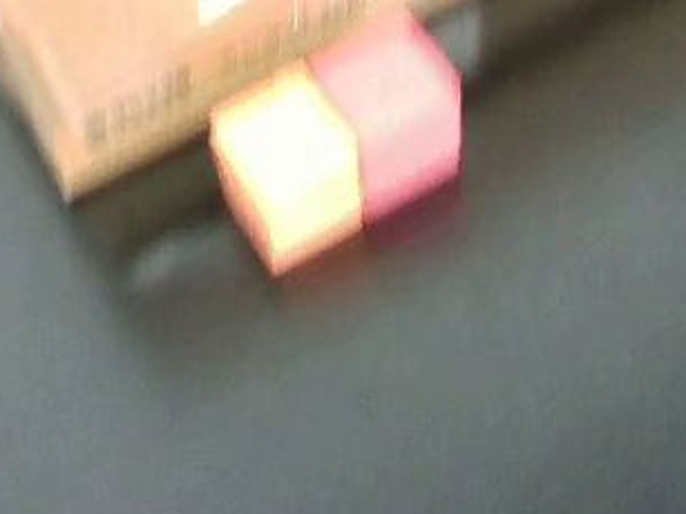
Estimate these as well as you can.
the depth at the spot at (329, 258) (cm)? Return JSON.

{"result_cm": 45.6}

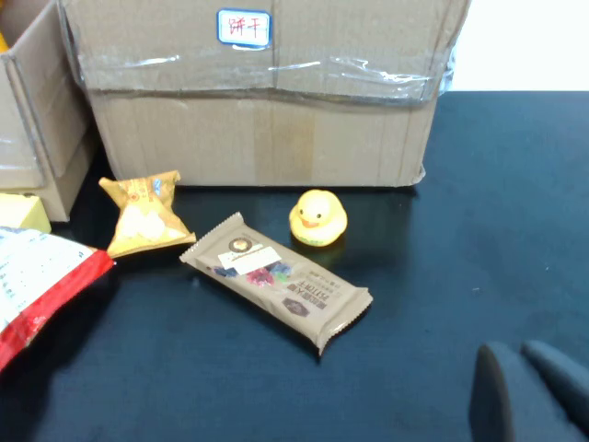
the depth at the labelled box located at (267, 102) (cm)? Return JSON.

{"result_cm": 44.6}

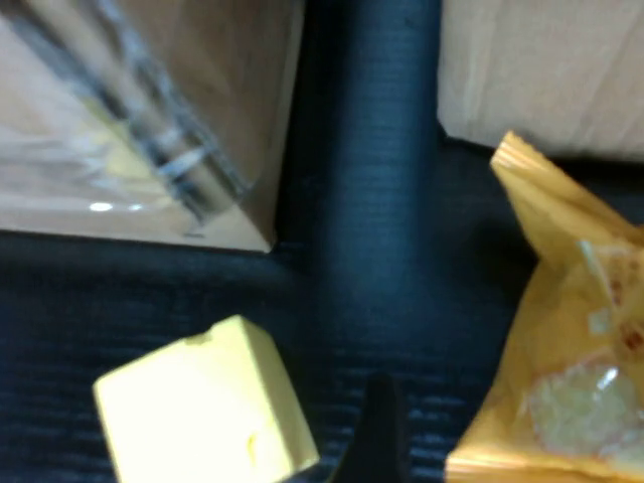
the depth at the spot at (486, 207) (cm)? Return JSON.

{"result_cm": 18.2}

